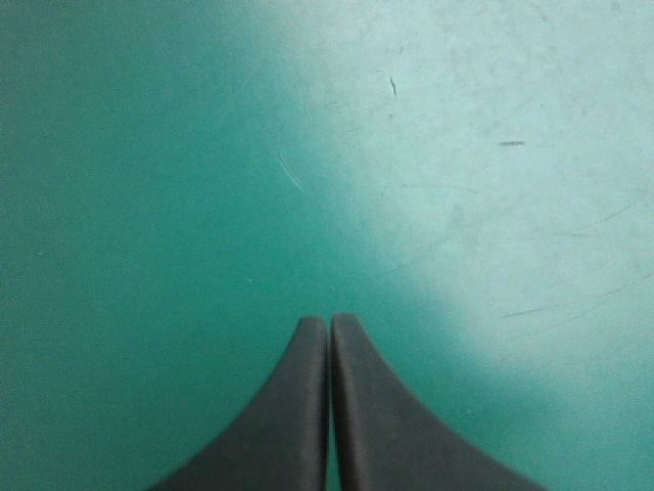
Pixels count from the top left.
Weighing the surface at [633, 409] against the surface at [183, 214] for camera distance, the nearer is the surface at [633, 409].
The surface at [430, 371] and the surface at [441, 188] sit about 2.7 inches from each other.
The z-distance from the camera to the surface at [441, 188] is 7.7 inches.
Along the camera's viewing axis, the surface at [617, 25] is 7.6 inches out.
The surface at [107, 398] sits 8.1 inches from the camera.
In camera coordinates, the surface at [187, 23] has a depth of 8.8 inches.
